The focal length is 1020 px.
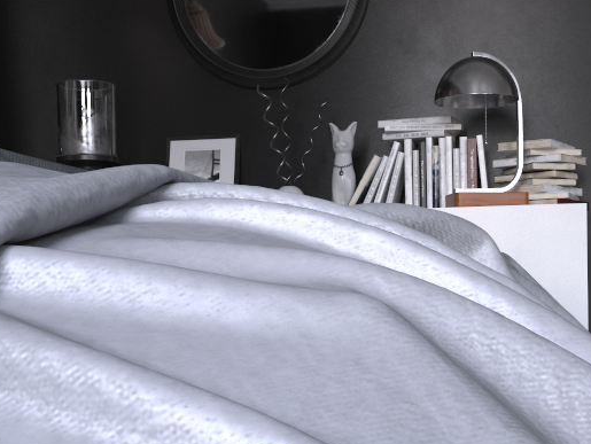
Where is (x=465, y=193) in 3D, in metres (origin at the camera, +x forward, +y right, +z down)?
(3.76, 0.63, -0.11)

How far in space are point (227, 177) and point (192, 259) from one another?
12.7 ft

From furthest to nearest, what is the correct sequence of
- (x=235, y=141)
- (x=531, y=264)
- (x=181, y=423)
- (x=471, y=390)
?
(x=235, y=141)
(x=531, y=264)
(x=471, y=390)
(x=181, y=423)

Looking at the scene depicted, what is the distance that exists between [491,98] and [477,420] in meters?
3.54

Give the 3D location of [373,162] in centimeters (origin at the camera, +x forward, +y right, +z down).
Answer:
(413, 32, -24)

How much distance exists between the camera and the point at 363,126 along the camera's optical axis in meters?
4.53

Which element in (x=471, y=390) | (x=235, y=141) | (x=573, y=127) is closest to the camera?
(x=471, y=390)

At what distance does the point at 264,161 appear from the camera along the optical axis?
4.62 metres

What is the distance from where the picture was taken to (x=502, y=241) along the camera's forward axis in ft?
12.2

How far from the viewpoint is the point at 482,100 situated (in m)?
4.03

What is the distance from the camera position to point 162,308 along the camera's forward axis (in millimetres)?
643

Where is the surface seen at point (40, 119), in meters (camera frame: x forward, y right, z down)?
(4.87, -1.17, -0.46)

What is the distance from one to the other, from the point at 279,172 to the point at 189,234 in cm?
347

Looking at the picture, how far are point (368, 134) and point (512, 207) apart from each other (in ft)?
3.23

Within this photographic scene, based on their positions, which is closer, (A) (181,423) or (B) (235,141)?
(A) (181,423)

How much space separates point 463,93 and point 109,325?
3228 mm

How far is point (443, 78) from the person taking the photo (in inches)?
151

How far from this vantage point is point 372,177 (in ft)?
13.7

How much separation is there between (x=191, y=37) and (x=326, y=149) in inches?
30.9

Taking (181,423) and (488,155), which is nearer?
(181,423)

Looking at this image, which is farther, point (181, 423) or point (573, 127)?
point (573, 127)

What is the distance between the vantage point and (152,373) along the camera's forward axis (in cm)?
54

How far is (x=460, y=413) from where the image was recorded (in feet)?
1.93
